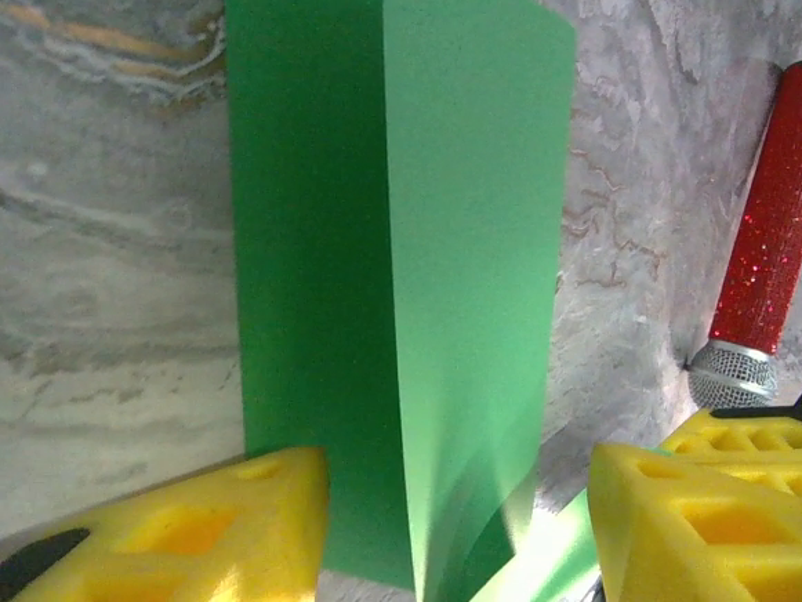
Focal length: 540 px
- left/right distance from the fingertips to the red cylinder
A rough figure will do. Say it as you would aloud.
- right twenty centimetres
- How far back from the lens is the red cylinder? A rough figure will do. Say it as you would aloud.
- thirty-three centimetres
- Give the distance from the end effector fingertips to the paper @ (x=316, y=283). A rough figure will do. Say it as you would aloud.
- four centimetres
